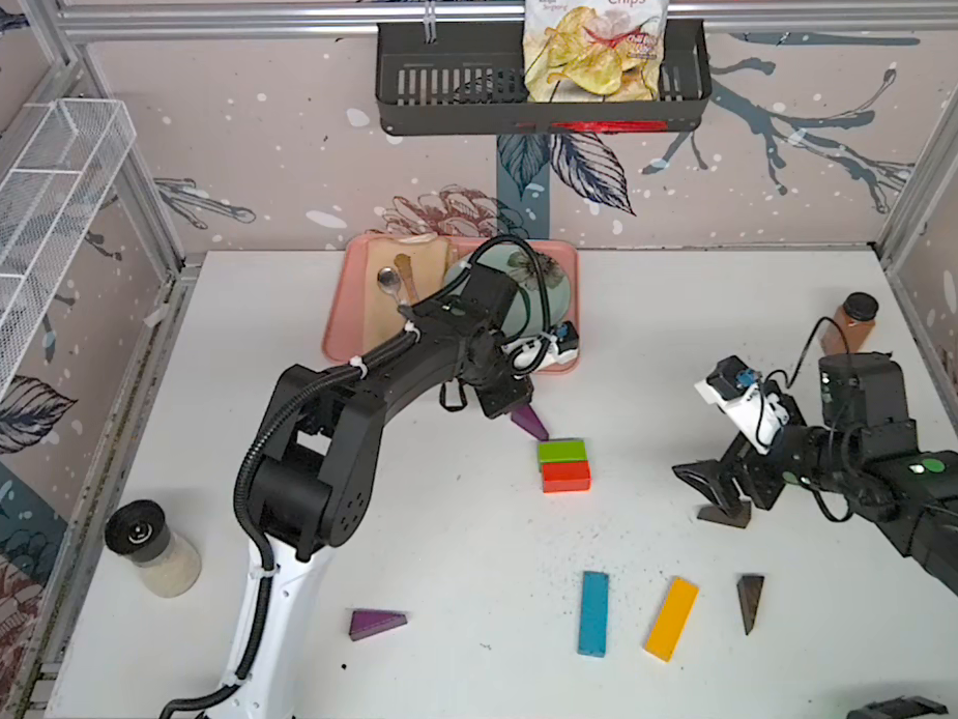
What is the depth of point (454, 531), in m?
0.926
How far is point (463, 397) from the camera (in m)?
0.933
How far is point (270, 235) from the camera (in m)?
1.240
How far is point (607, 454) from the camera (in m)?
0.992
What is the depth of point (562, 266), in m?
1.198
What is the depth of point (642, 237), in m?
1.253
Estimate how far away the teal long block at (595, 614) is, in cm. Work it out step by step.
True size ≈ 9.4 cm
Endpoints: (595, 570), (595, 657)
Apparent size = 657 − 570 = 87 px
Focal length ≈ 750 px
Distance = focal length × true size ÷ apparent size = 750 × 9.4 ÷ 87 = 81.0 cm
